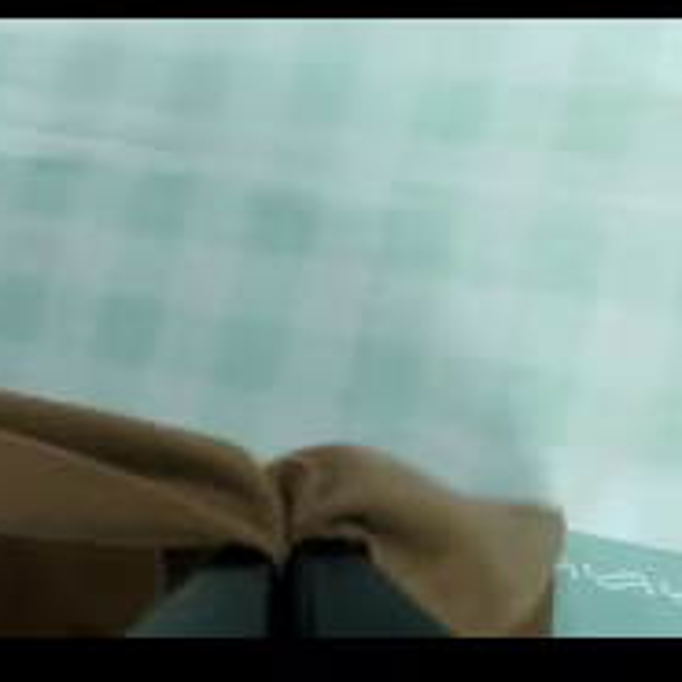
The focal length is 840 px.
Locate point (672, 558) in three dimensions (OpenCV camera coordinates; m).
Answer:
(0.160, 0.106, 0.421)

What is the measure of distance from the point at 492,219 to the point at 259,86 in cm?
16.6

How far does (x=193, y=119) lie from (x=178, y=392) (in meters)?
0.171

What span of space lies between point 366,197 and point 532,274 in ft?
0.339

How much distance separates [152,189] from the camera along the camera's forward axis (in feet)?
1.670

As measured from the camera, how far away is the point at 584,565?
0.426m

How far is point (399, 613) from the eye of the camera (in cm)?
13.8

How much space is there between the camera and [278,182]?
503mm

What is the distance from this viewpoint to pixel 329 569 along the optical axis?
0.518 feet

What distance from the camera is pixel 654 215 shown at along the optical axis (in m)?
0.464

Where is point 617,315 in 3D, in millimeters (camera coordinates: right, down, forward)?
(143, -13, 452)

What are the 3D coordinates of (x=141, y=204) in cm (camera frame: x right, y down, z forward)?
(-12.0, -8.3, 50.7)

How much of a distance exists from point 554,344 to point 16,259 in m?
0.321

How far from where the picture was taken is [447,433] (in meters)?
0.453

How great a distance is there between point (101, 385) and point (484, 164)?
0.834 ft

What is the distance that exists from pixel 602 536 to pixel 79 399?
0.971 feet

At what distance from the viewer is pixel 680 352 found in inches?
17.36

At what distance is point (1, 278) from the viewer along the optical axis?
0.509m
